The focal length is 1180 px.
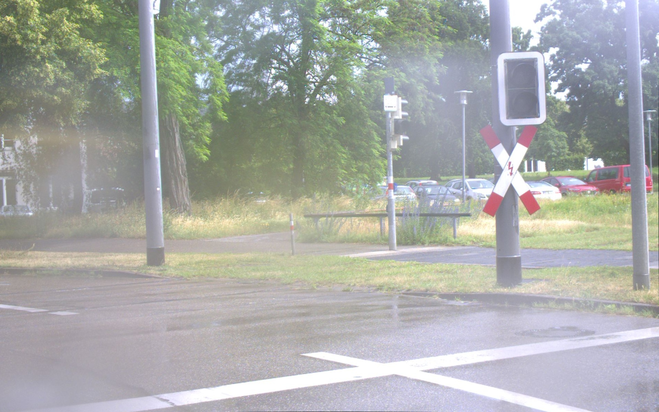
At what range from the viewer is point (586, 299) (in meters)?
14.2

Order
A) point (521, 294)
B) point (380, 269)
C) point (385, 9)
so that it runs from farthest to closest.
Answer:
1. point (385, 9)
2. point (380, 269)
3. point (521, 294)

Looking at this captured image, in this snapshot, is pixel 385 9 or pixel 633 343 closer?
pixel 633 343

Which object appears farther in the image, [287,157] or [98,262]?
[287,157]

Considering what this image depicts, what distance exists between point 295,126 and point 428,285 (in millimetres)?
25047

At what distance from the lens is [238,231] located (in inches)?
1331

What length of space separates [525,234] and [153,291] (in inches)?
547

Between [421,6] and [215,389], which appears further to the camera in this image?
[421,6]

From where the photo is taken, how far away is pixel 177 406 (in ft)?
27.0

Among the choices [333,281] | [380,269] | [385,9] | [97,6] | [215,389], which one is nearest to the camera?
[215,389]

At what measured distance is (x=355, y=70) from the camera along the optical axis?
4070cm

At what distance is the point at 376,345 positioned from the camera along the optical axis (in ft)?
37.0

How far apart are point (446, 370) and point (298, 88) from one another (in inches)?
1482

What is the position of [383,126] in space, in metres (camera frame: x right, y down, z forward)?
(2.16, -2.85, 45.02)

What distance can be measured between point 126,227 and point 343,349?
24.2m

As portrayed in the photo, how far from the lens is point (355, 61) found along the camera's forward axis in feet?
132

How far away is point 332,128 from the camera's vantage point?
41.3m

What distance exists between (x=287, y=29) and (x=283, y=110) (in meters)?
3.46

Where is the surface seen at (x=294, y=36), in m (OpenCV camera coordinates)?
(-1.25, -6.22, 44.58)

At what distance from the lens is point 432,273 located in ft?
64.2

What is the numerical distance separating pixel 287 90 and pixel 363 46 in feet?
22.9

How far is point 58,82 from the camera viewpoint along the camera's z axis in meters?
26.0

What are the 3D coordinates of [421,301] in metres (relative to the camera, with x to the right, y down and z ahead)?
(1.31, 1.38, 16.37)
